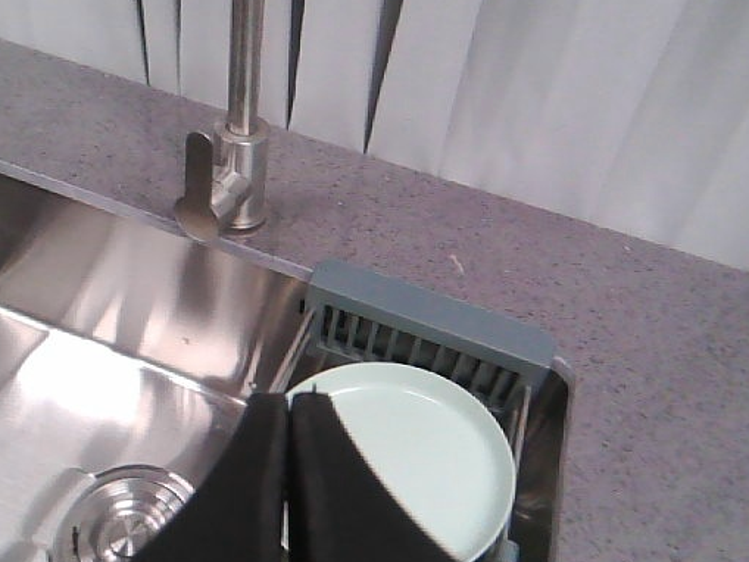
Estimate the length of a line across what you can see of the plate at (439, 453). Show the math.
Real size ≈ 16.2 cm
Edges: (350, 365), (506, 520)
Size in the image = √((506 − 350)² + (520 − 365)²) = 220 px
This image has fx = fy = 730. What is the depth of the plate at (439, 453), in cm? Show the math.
Distance from the camera = focal length × real size ÷ size in the image = 730 × 16.2 ÷ 220 = 53.8 cm
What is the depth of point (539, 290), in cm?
59.9
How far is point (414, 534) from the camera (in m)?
0.08
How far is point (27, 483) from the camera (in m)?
0.66
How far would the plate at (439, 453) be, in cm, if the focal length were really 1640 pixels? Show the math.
Distance from the camera = focal length × real size ÷ size in the image = 1640 × 16.2 ÷ 220 = 120.8 cm
